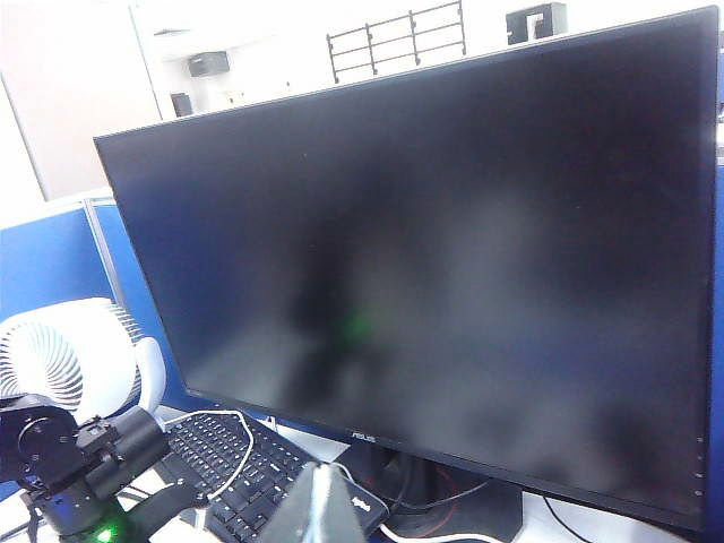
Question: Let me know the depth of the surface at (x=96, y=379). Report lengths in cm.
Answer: 60.4 cm

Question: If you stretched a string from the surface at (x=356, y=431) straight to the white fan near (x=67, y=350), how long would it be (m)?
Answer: 0.358 m

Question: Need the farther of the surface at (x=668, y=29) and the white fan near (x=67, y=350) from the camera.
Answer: the white fan near (x=67, y=350)

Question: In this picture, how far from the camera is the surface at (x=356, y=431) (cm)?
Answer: 48.6 cm

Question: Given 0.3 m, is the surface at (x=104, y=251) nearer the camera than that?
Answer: nope

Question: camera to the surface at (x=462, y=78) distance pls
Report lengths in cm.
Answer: 30.9 cm

